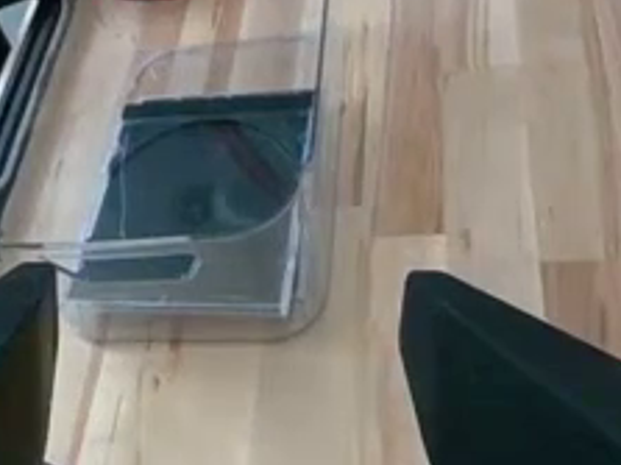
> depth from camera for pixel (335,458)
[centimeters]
Roughly 42.5 cm
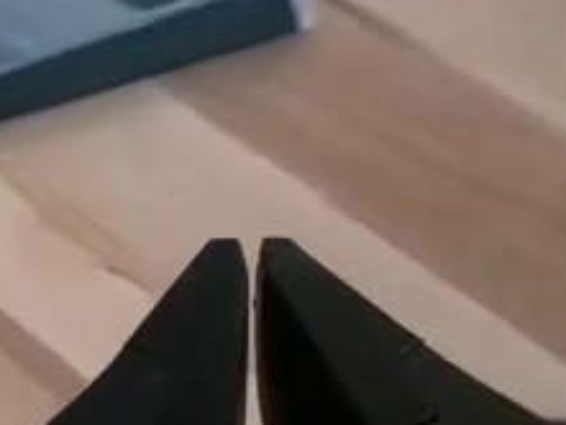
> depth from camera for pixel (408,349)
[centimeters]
Roughly 7.7 cm
